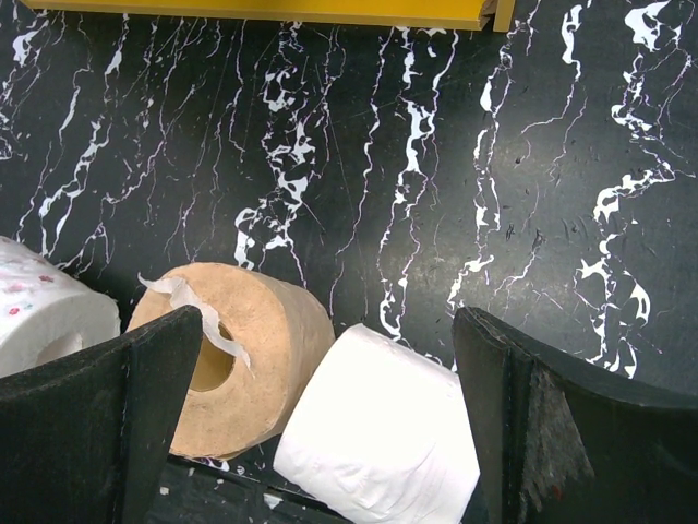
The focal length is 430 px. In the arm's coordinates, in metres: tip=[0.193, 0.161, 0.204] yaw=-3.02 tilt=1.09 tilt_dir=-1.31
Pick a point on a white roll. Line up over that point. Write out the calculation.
White roll: at (376, 442)
Spot straight below the gripper: (395, 334)
Offset right in the picture ≈ 0.001 m
Offset up in the picture ≈ -0.060 m
Picture right, in the arm's axes = (cos(yaw), sin(yaw)) = (cos(-3.02), sin(-3.02)) = (-0.993, -0.121)
Picture up, in the arm's axes = (-sin(yaw), cos(yaw)) = (0.121, -0.993)
Move = offset right · picture right + offset up · picture up = 0.001 · (-0.993, -0.121) + (-0.060) · (0.121, -0.993) = (-0.008, 0.059) m
New position = tip + move = (0.193, 0.161) + (-0.008, 0.059) = (0.185, 0.220) m
Distance to move = √((-0.008)² + 0.059²) = 0.060 m
Already lined up (within 0.02 m)? 0.060 ≥ 0.02, so no
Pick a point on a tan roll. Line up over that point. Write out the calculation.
Tan roll: at (236, 409)
Spot straight below the gripper: (395, 334)
Offset right in the picture ≈ -0.076 m
Offset up in the picture ≈ -0.044 m
Picture right, in the arm's axes = (cos(yaw), sin(yaw)) = (cos(-3.02), sin(-3.02)) = (-0.993, -0.121)
Picture up, in the arm's axes = (-sin(yaw), cos(yaw)) = (0.121, -0.993)
Move = offset right · picture right + offset up · picture up = -0.076 · (-0.993, -0.121) + (-0.044) · (0.121, -0.993) = (0.070, 0.053) m
New position = tip + move = (0.193, 0.161) + (0.070, 0.053) = (0.263, 0.214) m
Distance to move = √(0.070² + 0.053²) = 0.088 m
Already lined up (within 0.02 m)? 0.088 ≥ 0.02, so no
